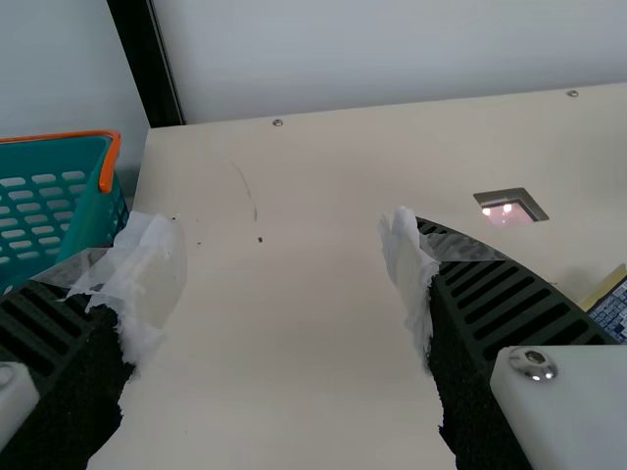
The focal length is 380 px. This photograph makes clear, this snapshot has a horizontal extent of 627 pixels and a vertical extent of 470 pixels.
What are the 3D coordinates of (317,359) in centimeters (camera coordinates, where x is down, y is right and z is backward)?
(10.1, 0.3, -29.4)

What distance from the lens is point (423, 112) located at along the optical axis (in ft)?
1.71

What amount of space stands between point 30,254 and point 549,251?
61.3 cm

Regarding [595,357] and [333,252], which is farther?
[333,252]

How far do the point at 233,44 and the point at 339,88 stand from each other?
15.5cm

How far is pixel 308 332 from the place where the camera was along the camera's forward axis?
0.31m

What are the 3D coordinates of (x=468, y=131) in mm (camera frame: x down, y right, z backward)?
(-126, 201, -493)

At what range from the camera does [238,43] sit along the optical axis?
1.579ft

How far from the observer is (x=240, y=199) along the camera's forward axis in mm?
407

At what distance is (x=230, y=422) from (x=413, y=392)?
133mm

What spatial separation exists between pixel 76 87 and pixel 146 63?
0.388 ft

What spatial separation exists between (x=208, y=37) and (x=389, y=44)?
0.776 feet

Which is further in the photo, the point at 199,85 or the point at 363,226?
the point at 199,85

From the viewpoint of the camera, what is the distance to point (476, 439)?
0.07 metres

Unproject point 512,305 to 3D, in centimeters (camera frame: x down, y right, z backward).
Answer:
(1.7, 4.4, -8.4)

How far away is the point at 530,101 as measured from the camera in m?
0.54

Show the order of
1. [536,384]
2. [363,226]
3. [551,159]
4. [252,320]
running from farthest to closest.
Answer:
[551,159] > [363,226] > [252,320] > [536,384]

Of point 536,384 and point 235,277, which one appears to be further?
point 235,277

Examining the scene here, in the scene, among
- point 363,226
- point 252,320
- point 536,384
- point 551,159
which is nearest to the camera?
point 536,384

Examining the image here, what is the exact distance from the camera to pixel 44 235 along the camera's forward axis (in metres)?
0.48

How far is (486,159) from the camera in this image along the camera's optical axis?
17.97 inches

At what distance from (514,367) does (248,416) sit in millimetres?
241

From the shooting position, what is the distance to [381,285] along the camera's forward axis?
1.110 ft
